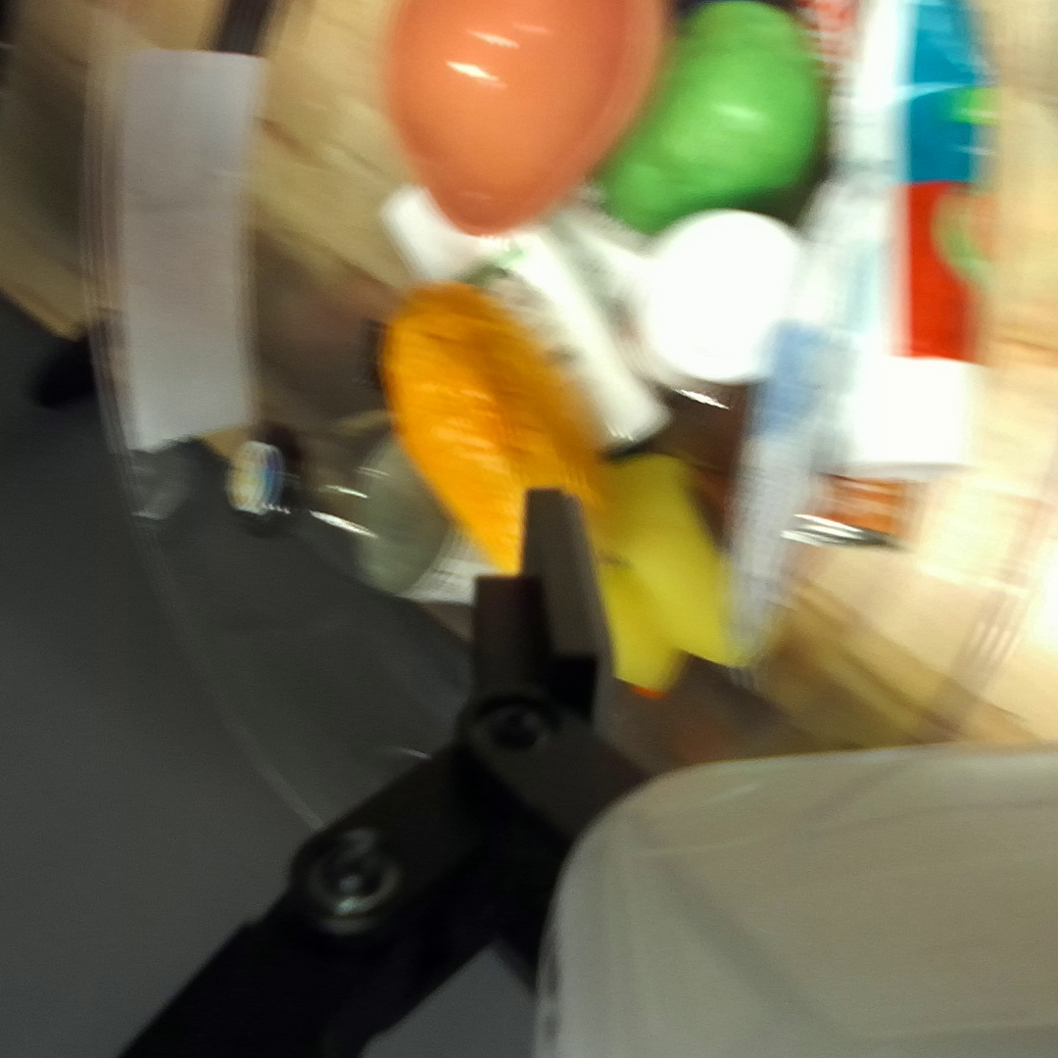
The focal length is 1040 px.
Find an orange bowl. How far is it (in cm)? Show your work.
Pixel: (517, 74)
Endpoints: (390, 117), (633, 117)
Span in the image = 633 - 390 = 243 px
Physical span ≈ 7.6 cm
Distance = focal length · physical span / span in the image = 1040 · 7.6 / 243 = 32.5 cm
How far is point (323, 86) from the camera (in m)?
0.506
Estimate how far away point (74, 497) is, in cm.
57.7
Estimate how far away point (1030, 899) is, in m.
0.067
